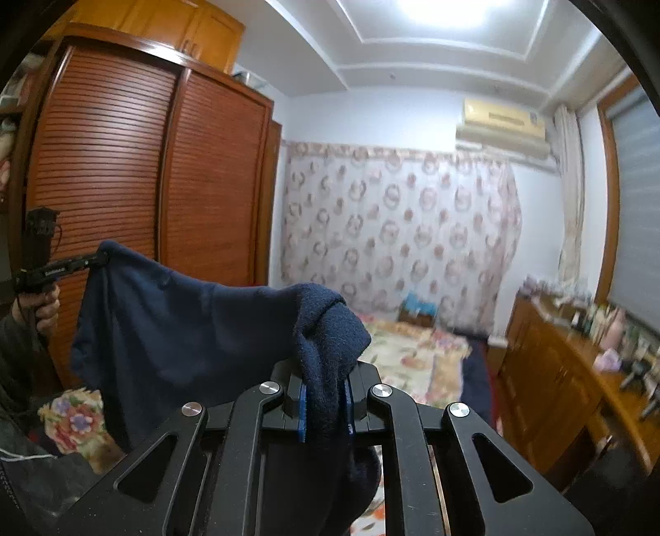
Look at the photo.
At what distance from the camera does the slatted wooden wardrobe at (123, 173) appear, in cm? About 74.8 cm
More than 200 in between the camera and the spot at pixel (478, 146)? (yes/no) No
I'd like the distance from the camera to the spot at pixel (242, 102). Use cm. About 119.4 cm
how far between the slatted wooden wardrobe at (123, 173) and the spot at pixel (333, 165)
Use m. About 1.883 m
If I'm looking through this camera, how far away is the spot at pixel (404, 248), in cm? About 216.4 cm
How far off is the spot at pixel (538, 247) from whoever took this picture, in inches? About 64.0 in
